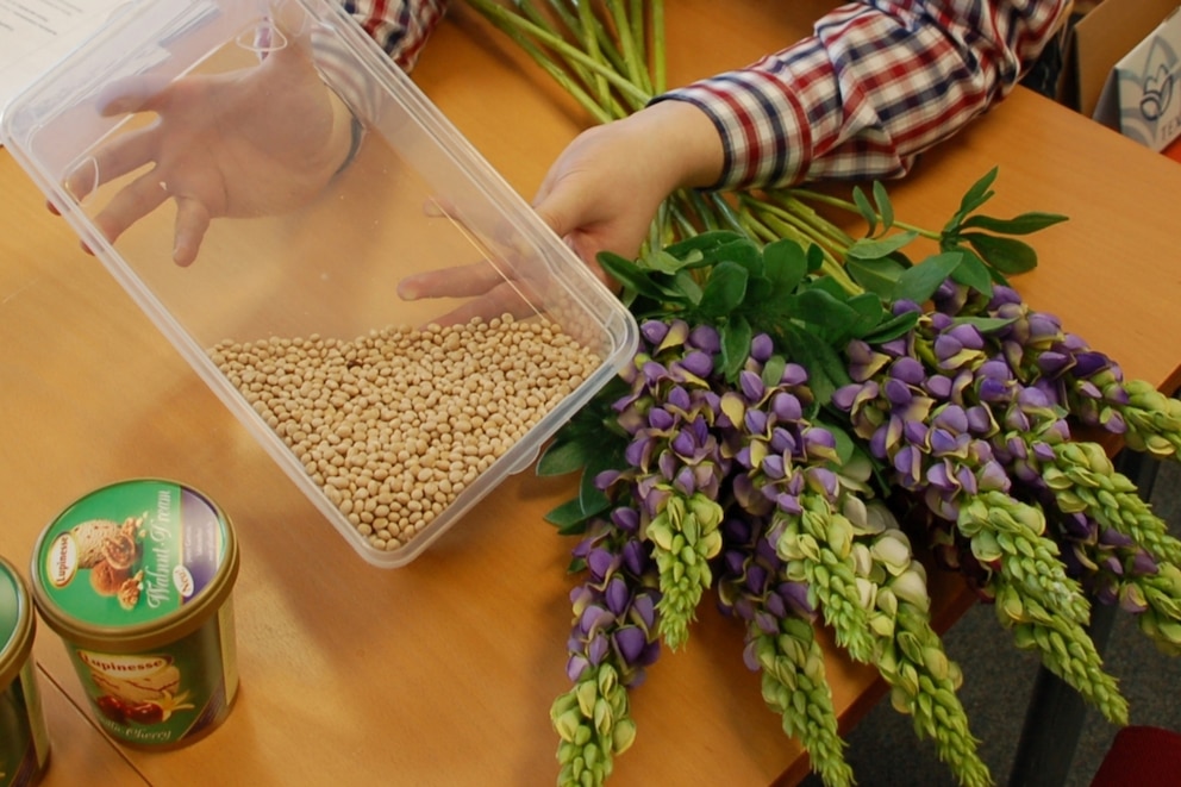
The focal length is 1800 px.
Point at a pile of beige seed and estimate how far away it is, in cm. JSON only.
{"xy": [406, 408], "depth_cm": 96.5}
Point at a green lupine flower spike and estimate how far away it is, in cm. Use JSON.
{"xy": [782, 642], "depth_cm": 87.4}
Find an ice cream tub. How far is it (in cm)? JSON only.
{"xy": [143, 607], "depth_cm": 81.0}
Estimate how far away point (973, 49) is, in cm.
116.0
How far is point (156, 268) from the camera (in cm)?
101.1
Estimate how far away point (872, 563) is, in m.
0.881
